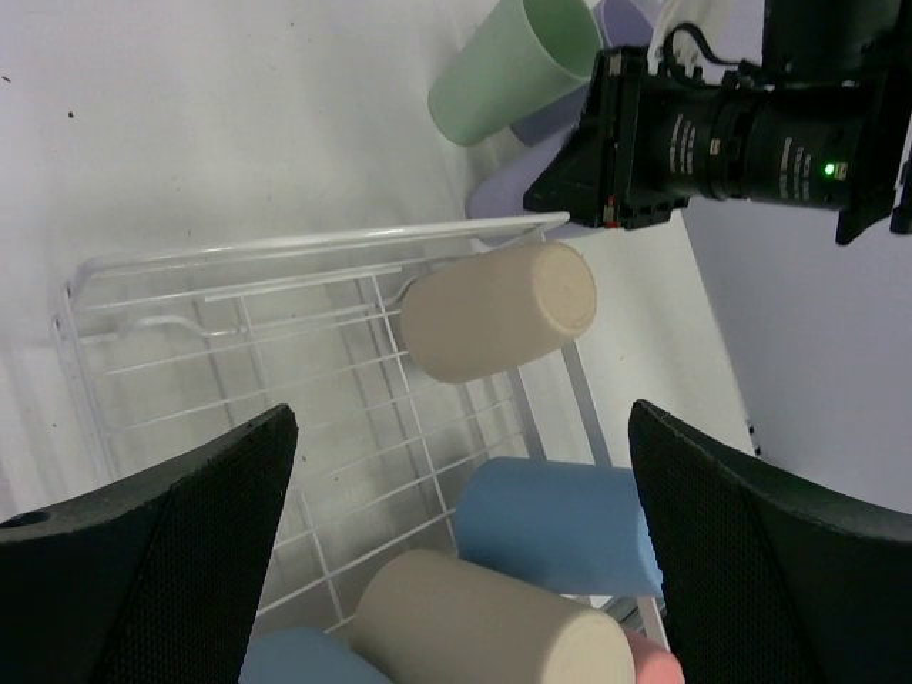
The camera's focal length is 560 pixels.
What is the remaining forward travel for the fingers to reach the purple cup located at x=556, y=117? 15.5 in
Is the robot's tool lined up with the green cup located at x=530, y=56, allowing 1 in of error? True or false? false
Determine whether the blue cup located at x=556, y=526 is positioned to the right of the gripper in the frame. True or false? true
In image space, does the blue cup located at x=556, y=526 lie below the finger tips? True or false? true
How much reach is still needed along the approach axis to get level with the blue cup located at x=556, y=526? 1.2 in
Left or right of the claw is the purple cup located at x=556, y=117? right
